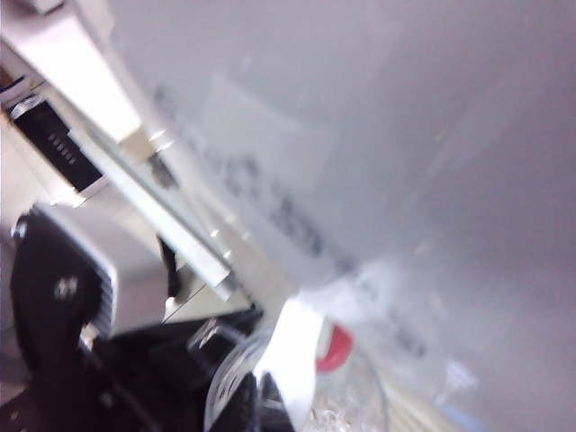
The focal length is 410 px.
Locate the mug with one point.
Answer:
(298,396)

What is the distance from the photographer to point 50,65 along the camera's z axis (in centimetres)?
38.0

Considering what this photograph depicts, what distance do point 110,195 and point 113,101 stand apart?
1197 mm

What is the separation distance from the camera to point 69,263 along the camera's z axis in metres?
0.132

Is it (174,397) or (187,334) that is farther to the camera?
(187,334)

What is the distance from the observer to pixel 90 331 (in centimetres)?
14.1

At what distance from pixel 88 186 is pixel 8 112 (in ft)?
1.071

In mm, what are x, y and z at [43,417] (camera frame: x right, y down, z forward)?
(-100, 81, 164)

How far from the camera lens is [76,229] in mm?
138

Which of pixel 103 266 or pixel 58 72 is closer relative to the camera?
pixel 103 266

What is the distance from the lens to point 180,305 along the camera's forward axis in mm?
1093

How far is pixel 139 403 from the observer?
171 millimetres

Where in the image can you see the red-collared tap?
(336, 350)

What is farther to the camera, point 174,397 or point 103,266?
point 174,397

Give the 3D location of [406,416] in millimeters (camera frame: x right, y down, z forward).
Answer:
(80, 142, 290)

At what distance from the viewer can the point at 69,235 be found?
13.6 centimetres

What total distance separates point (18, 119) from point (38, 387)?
135.8 centimetres

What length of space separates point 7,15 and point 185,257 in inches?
14.49

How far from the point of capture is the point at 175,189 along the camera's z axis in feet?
1.218
